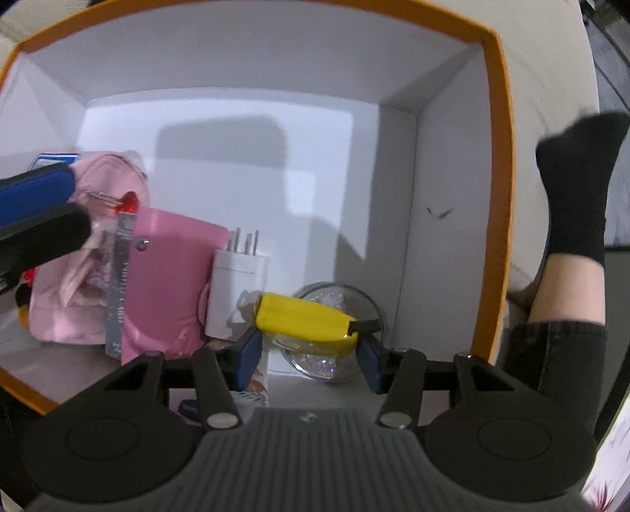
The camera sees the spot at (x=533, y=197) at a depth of 0.216 m.
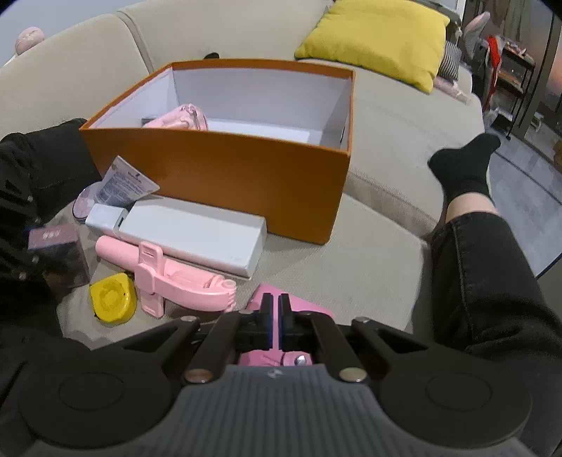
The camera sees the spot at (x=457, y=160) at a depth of 0.347 m.
